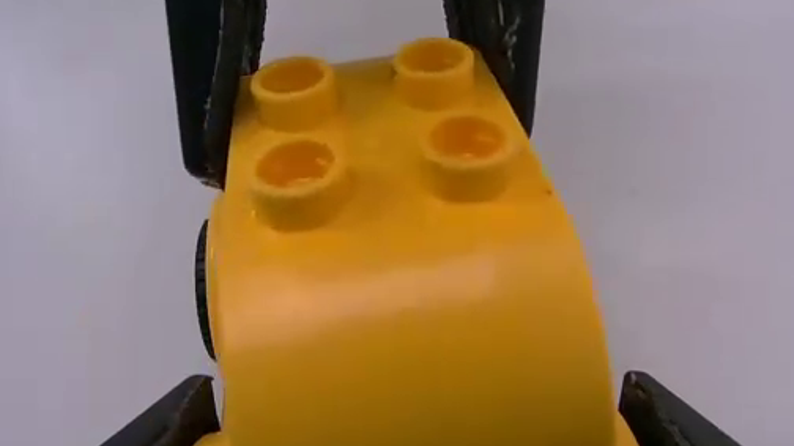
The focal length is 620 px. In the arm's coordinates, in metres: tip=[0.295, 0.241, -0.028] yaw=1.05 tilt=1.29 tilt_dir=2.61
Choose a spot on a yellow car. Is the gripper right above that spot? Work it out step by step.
Yellow car: at (399, 287)
Where the gripper would land: (422, 410)
Error right in the image ≈ -0.002 m
Error up in the image ≈ -0.012 m (measured in the arm's xy plane; from this camera angle, the point appears above the landing spot)
Image right, in the arm's axes = (cos(yaw), sin(yaw)) = (cos(1.05), sin(1.05)) = (0.498, 0.867)
Image up, in the arm's axes = (-sin(yaw), cos(yaw)) = (-0.867, 0.498)
Move = error right × image right + error up × image up = -0.002 × (0.498, 0.867) + (-0.012) × (-0.867, 0.498) = (0.009, -0.008) m
Goal = tip + move = (0.295, 0.241) + (0.009, -0.008) = (0.304, 0.233) m
Length of the move = √(0.009² + (-0.008)²) = 0.012 m
Lined up (within 0.02 m)? 0.012 < 0.02, so yes
